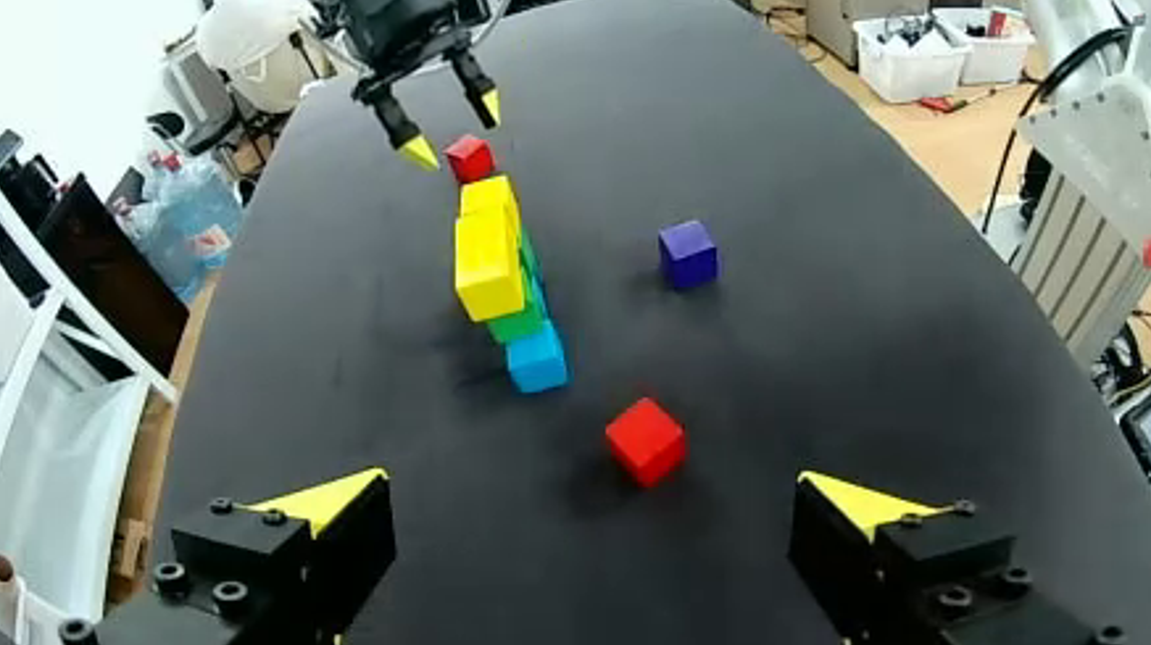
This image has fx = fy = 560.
Prompt: A hand sweeping in sideways from the left side of the frame would come level with which one first, the yellow cube at (485, 251) or the purple cube at (688, 251)?
Response: The yellow cube

Prompt: To line the purple cube at (688, 251) up horizontally with the yellow cube at (485, 251) in the image, which way should it not slide, left or right?
Response: Right

